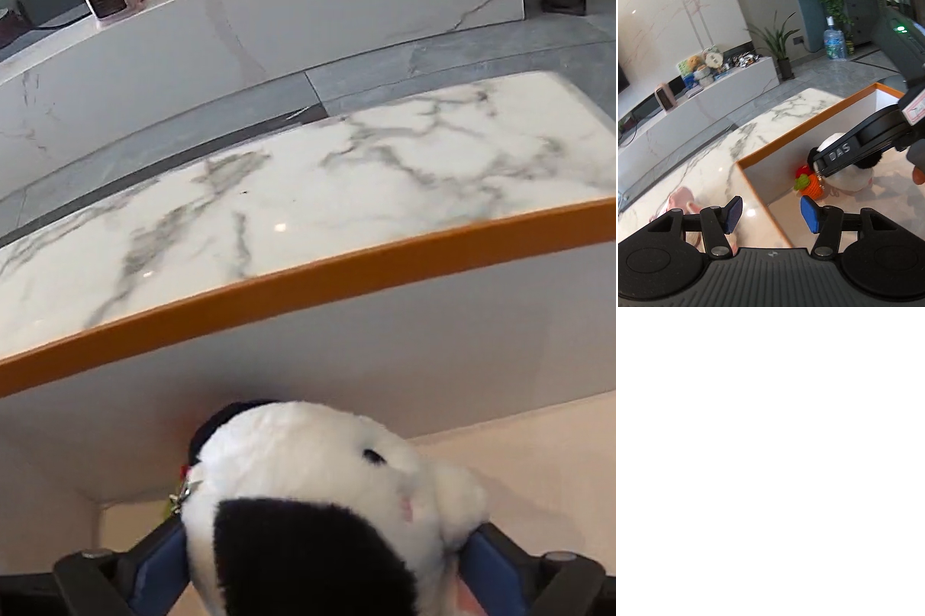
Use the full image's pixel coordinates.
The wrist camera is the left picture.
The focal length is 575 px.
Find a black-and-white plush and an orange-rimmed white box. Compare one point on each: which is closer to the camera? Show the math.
Black-and-white plush: pixel (316, 533), depth ≈ 10.4 cm
Orange-rimmed white box: pixel (338, 267), depth ≈ 15.3 cm
Comparison: 10.4 < 15.3
Closer to the camera: black-and-white plush
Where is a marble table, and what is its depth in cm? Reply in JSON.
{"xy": [261, 206], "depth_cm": 35.8}
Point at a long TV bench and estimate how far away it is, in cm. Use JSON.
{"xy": [261, 22], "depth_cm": 113.9}
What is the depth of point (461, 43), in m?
1.210
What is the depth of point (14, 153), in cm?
122.7
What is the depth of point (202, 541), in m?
0.109
